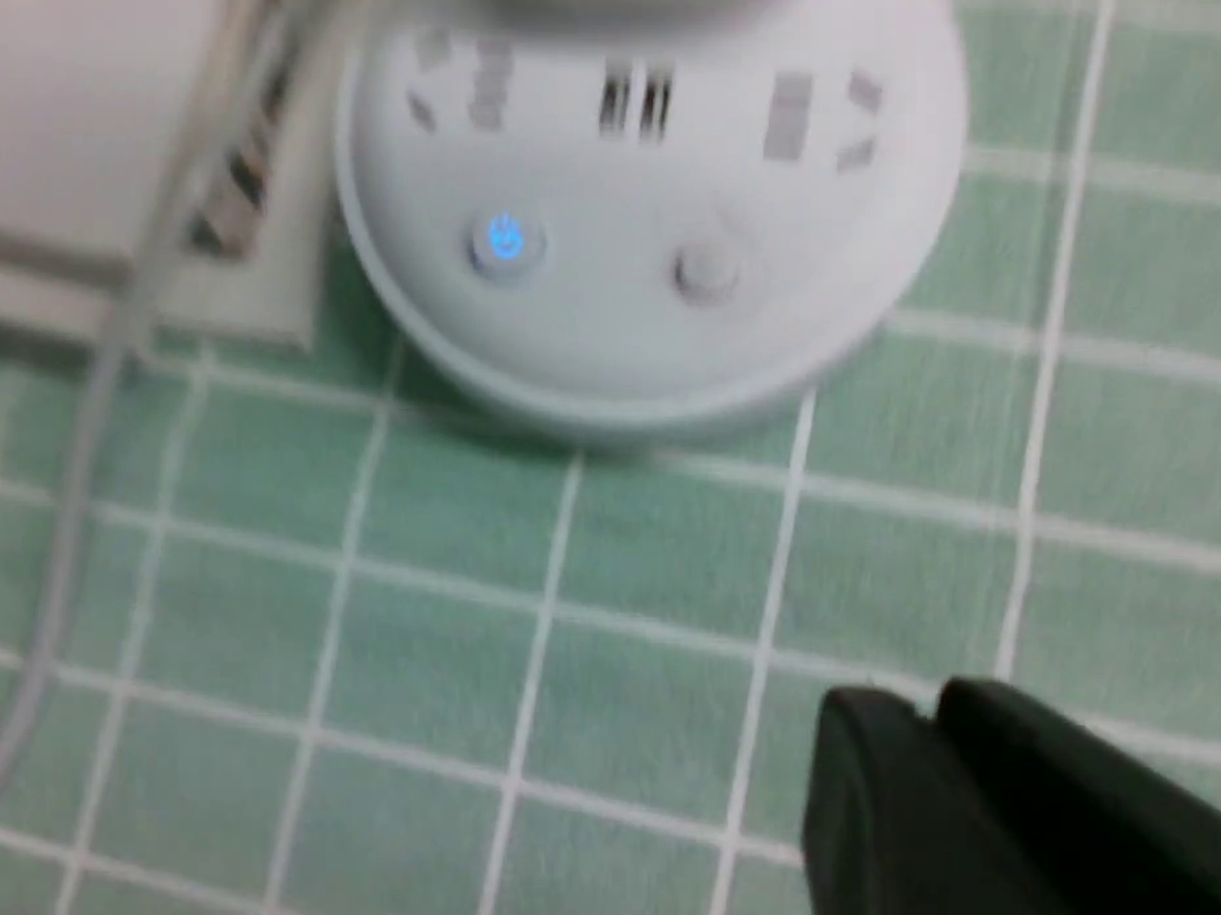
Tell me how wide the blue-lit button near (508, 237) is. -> roughly 15 mm
